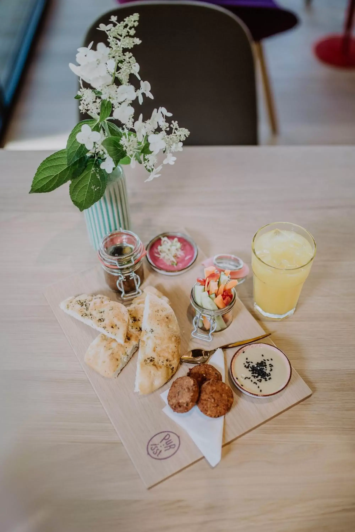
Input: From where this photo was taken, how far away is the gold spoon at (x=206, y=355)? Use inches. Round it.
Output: The gold spoon at (x=206, y=355) appears at a camera distance of 37 inches.
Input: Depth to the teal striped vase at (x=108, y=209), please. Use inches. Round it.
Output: The camera is separated from the teal striped vase at (x=108, y=209) by 40 inches.
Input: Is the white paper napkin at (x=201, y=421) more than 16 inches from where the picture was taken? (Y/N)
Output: Y
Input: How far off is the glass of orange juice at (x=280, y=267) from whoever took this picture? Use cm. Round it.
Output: The glass of orange juice at (x=280, y=267) has a depth from the camera of 96 centimeters.
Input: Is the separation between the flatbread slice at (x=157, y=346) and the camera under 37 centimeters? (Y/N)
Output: N
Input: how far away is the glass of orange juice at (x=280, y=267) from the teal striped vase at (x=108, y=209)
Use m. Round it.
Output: Taking depth into account, the teal striped vase at (x=108, y=209) and the glass of orange juice at (x=280, y=267) are 0.26 meters apart.
